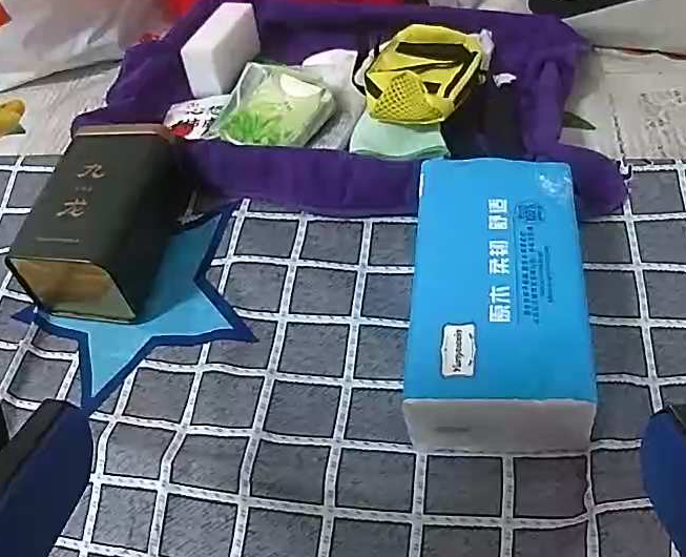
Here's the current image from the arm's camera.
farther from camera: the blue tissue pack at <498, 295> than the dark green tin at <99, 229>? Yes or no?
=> no
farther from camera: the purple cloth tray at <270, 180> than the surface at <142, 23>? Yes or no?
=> no
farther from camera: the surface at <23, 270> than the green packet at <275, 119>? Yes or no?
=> no
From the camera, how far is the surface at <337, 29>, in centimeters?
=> 54.9 cm
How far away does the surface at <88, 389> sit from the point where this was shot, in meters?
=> 0.363 m
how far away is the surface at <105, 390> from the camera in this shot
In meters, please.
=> 0.361 m
